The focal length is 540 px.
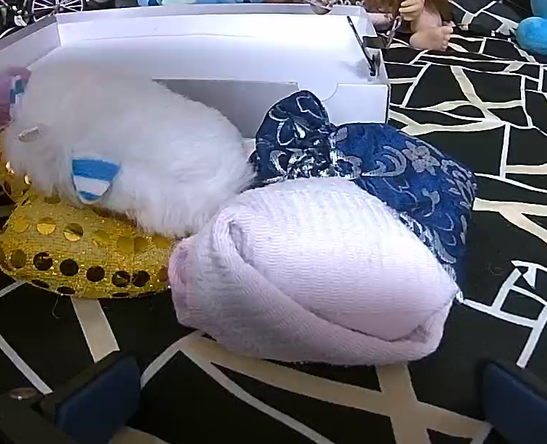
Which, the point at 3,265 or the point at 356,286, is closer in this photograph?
the point at 356,286

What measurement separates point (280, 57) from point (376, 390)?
0.322 metres

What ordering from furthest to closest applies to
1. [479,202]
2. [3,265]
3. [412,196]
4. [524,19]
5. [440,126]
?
[524,19]
[440,126]
[479,202]
[412,196]
[3,265]

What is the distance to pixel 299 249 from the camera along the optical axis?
0.140m

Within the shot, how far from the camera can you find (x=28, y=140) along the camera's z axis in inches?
6.20

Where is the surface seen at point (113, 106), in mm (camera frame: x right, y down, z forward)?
(-48, -35, 155)

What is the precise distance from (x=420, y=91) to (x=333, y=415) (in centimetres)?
27.8

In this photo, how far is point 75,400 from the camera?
110 millimetres

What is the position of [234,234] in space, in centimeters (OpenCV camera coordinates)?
(-1.0, 0.3, 14.1)

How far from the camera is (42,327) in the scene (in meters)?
0.172

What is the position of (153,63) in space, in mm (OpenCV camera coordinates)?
(-95, -124, 407)

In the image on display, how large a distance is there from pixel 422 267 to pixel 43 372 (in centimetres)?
12.0

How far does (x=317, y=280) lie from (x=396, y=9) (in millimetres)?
438

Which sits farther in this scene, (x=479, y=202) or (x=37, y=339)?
(x=479, y=202)

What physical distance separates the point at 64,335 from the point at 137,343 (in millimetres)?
27

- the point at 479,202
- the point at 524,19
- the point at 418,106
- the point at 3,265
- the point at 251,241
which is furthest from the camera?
the point at 524,19

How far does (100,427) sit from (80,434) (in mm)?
12

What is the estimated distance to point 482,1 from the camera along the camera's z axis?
54.6cm

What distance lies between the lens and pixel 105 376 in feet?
0.408

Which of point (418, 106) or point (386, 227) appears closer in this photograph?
point (386, 227)

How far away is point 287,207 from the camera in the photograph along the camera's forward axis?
0.148m

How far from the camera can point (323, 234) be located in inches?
5.65

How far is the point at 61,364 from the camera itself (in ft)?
0.519
